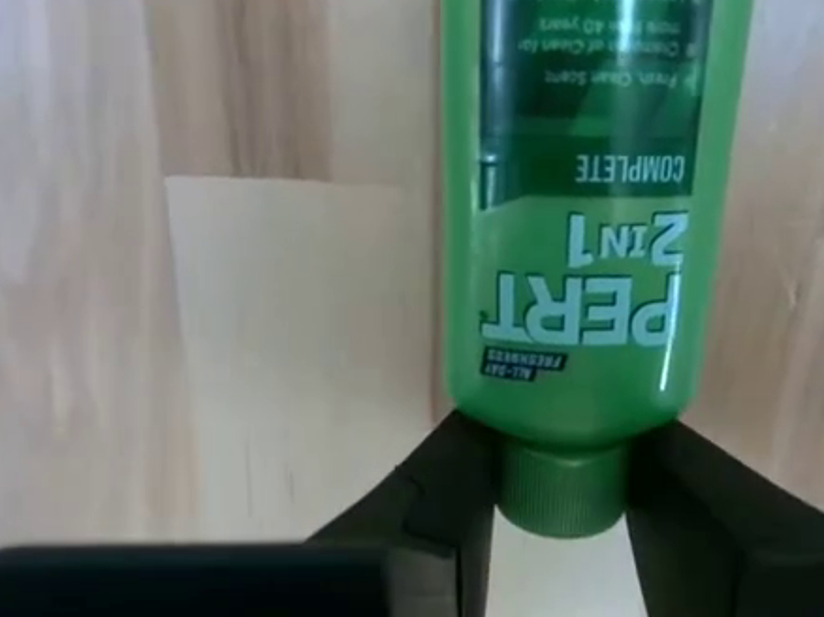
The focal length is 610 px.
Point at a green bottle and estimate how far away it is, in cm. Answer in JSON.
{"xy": [580, 202], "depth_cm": 6.8}
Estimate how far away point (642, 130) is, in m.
0.07
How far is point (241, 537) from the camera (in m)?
0.12
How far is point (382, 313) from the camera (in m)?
0.10
